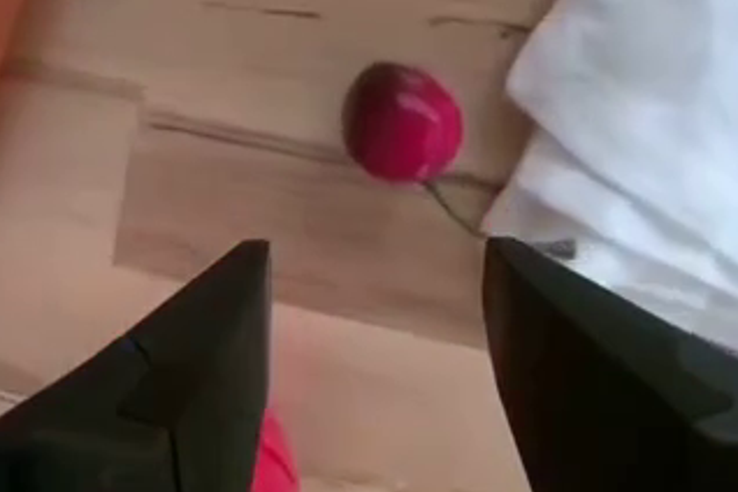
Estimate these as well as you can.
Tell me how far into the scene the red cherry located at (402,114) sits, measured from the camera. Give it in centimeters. 13.6 cm
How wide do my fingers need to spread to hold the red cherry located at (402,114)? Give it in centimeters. 2.3 cm
